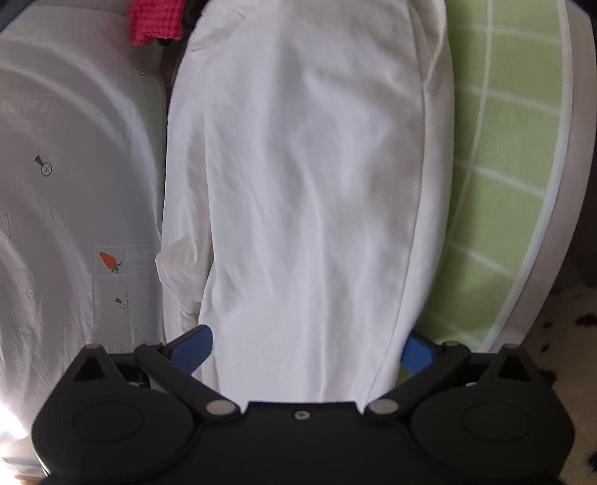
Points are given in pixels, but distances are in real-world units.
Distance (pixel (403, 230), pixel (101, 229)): 632 millimetres
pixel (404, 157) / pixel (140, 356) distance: 122 millimetres
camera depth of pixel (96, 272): 517 millimetres
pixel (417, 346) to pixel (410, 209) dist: 56 millimetres
